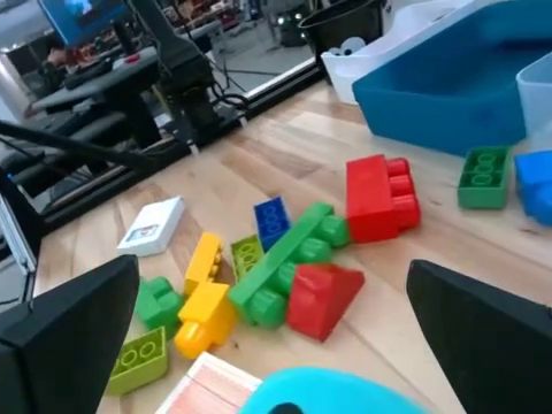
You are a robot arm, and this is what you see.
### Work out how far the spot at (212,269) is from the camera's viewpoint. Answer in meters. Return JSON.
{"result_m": 0.344}

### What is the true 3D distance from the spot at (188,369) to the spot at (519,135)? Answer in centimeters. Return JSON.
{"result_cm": 36.5}

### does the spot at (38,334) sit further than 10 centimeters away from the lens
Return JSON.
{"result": false}

